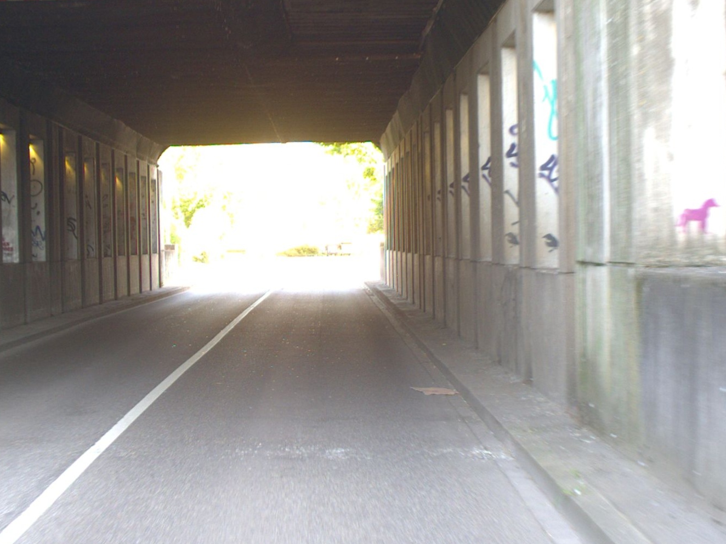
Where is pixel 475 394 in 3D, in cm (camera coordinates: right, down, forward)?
(110, 119, 1839)

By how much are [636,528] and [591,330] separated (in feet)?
18.2

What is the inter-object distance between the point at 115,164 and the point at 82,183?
4.36 m

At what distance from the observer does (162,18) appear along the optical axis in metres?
25.5

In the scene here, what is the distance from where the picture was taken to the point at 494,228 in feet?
78.3

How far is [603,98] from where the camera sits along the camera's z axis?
43.8 feet

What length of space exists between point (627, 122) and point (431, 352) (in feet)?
42.2

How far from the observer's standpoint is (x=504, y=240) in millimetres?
23188

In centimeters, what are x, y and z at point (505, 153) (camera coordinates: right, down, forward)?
(176, -145, 2322)

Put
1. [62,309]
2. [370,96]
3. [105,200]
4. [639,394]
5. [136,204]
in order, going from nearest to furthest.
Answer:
[639,394], [62,309], [370,96], [105,200], [136,204]

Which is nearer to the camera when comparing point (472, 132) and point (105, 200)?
point (472, 132)

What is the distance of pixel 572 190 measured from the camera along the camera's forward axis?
16970 millimetres

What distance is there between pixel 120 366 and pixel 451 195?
11.3m

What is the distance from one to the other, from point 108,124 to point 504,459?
31.0 m

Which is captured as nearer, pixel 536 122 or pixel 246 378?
pixel 536 122

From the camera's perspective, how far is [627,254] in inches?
488

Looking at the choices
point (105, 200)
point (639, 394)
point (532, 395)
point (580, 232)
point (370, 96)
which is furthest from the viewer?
point (105, 200)

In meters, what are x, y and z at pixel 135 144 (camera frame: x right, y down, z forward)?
(-6.07, -3.39, 49.93)

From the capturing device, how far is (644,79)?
11.6 metres

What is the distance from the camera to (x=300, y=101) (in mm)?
42527

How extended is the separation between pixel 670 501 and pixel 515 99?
10668 mm

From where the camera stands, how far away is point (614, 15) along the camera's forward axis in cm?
1267

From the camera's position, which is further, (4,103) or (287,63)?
(287,63)
